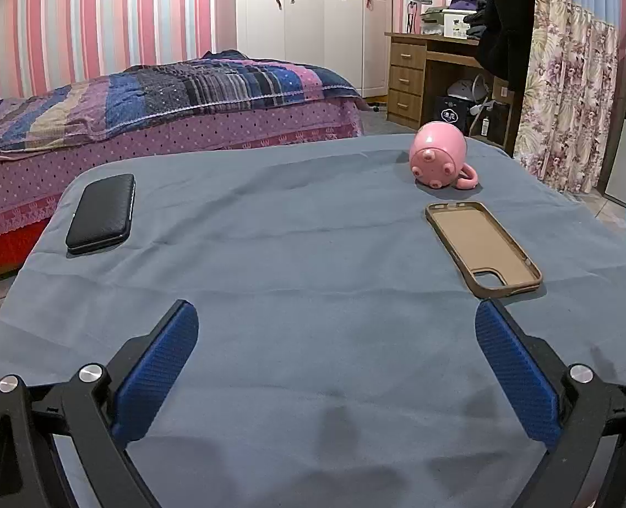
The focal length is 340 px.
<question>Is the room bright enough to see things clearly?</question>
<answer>Yes, the room is lit well enough to see things clearly.</answer>
<question>distance camera the point at (138, 2)
Report lengths in metres. Format: JSON</question>
<answer>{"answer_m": 1.990}</answer>
<question>Work out whether the black wallet at (103, 213) or the point at (135, 196) is the more distant one. Format: JSON</question>
<answer>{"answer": "point at (135, 196)"}</answer>
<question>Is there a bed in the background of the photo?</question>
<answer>Yes, there is a bed in the background.</answer>
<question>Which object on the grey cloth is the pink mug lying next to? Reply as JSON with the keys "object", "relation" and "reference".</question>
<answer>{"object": "pink mug", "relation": "next to", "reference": "brown phone case"}</answer>
<question>Report the depth value at the point at (336, 68). Report lengths in metres. Format: JSON</question>
<answer>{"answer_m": 2.661}</answer>
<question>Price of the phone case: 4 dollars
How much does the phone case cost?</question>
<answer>The phone case costs 4 dollars.</answer>
